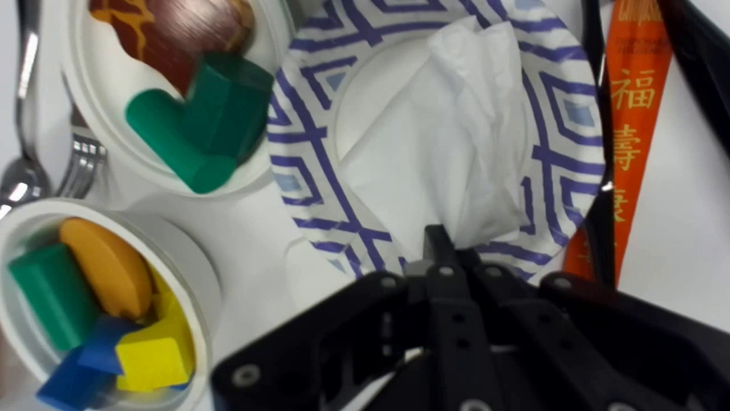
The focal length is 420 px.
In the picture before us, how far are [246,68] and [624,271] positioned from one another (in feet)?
0.717

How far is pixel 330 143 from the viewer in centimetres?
21.8

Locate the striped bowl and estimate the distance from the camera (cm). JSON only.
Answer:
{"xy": [308, 131], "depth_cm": 20.7}

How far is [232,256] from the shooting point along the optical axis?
27.7 centimetres

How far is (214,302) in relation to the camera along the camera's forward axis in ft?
0.862

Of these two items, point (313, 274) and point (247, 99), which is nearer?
point (247, 99)

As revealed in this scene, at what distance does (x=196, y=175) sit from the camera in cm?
21.6

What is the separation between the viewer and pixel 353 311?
106 mm

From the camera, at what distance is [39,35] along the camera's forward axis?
0.264 metres

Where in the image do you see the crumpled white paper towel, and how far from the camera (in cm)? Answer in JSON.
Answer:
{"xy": [439, 137], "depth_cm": 16.0}

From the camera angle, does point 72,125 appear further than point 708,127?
Yes

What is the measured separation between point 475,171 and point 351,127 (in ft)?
0.278

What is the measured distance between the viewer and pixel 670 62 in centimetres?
17.9

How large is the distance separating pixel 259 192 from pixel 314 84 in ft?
0.283

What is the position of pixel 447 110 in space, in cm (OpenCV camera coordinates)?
(3.0, -3.6, 15.8)

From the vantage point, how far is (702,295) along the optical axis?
0.684ft

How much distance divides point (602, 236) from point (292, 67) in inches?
6.44

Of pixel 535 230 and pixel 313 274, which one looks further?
pixel 313 274

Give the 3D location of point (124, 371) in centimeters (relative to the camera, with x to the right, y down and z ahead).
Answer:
(-13.9, 9.4, 23.9)
